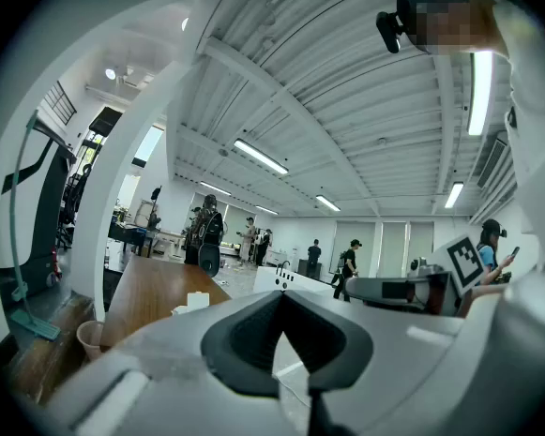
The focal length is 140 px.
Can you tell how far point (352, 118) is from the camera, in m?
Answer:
approximately 1.56 m
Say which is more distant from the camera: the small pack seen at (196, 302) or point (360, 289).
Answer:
the small pack seen at (196, 302)
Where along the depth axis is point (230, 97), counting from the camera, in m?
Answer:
approximately 1.67 m
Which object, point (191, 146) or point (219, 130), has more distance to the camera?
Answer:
point (191, 146)
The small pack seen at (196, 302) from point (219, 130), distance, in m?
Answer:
approximately 2.93 m
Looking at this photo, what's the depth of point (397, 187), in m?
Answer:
approximately 2.61 m
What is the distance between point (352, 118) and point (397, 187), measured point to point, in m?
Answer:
approximately 2.19 m
